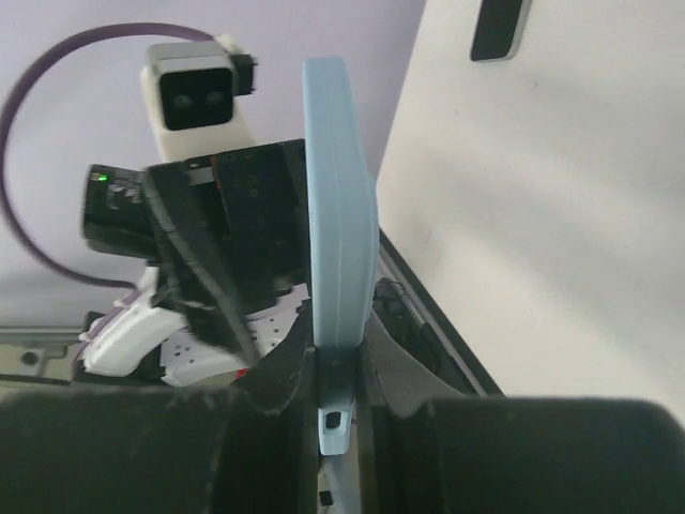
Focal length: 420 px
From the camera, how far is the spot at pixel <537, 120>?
~15.3 in

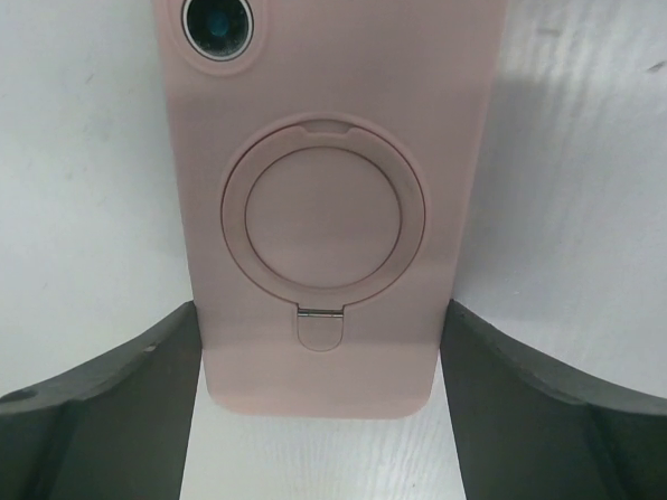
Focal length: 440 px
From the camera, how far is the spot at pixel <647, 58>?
~4.2 in

